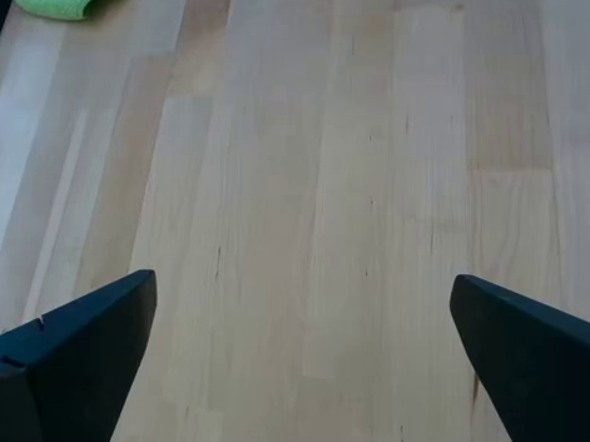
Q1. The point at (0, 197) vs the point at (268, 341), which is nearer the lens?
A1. the point at (268, 341)

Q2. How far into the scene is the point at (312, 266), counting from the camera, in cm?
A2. 26.9 centimeters

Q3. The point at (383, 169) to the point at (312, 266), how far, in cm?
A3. 8.0 centimeters

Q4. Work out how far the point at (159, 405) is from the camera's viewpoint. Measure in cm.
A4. 26.7 centimeters

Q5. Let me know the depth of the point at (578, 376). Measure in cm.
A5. 7.1 centimeters

